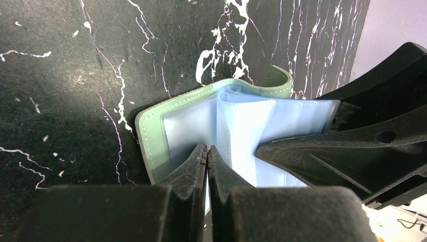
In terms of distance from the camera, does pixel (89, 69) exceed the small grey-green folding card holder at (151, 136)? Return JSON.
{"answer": false}
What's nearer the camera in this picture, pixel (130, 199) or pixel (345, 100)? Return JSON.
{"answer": "pixel (130, 199)"}
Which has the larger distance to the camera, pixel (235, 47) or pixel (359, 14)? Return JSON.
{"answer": "pixel (359, 14)"}
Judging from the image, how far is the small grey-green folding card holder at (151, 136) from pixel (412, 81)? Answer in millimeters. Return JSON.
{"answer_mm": 173}
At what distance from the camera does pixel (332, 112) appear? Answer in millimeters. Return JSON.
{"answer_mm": 146}
